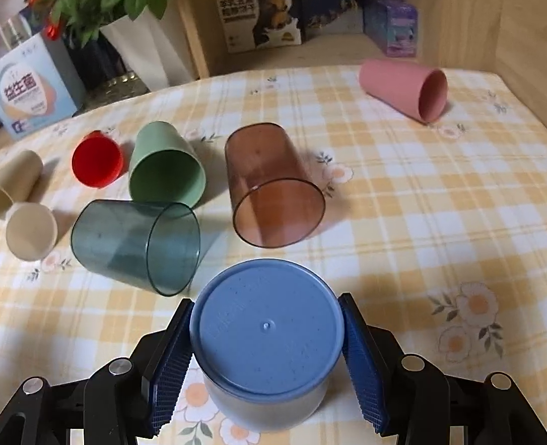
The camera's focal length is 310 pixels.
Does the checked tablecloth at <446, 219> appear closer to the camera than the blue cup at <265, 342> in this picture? no
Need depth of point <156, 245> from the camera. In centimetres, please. 21.5 centimetres
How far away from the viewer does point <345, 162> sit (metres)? 0.311 metres
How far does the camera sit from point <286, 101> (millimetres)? 411 millimetres
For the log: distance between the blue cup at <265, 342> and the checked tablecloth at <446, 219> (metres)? 0.224 metres
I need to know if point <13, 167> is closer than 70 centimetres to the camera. yes
